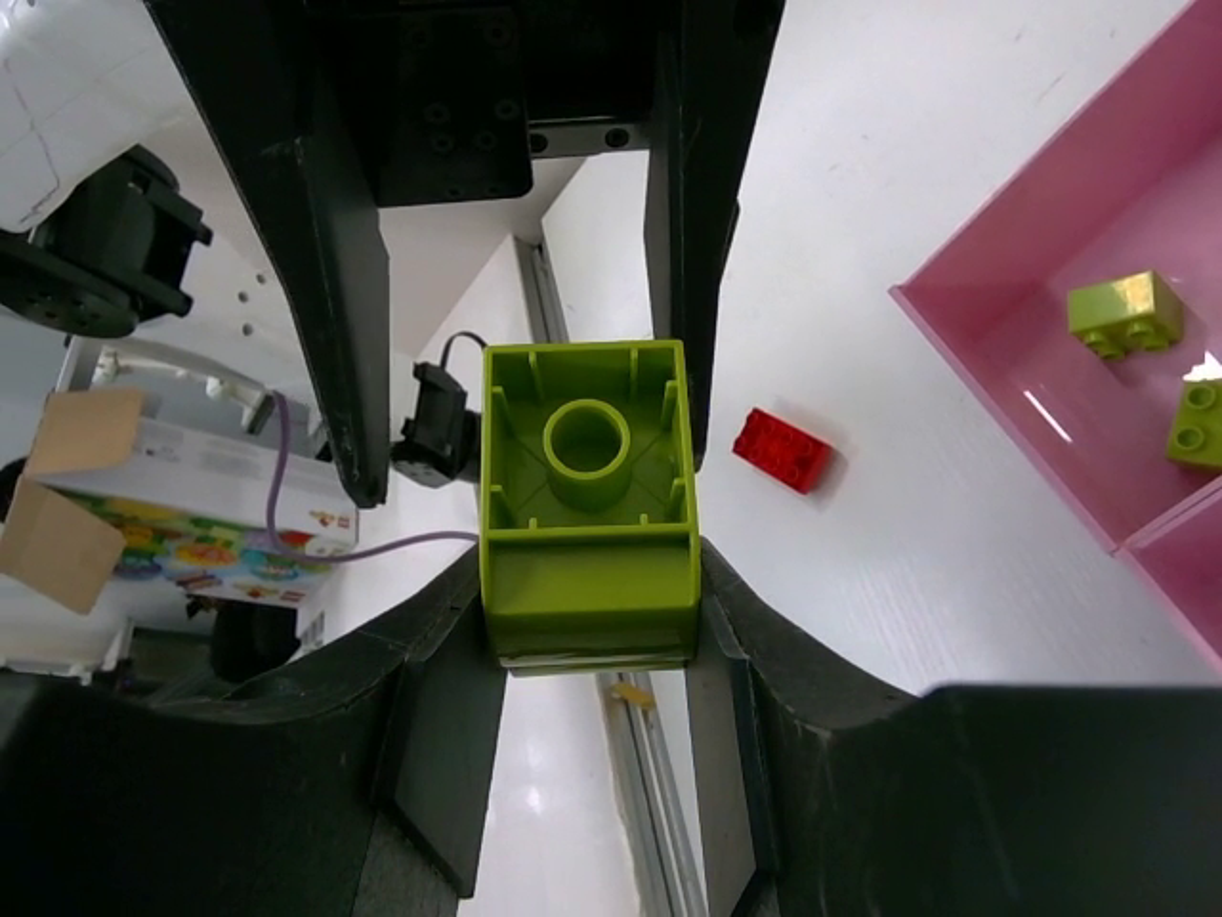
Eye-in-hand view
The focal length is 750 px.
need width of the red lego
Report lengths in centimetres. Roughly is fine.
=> 3 centimeters wide.
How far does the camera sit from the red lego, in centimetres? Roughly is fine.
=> Roughly 43 centimeters from the viewpoint.
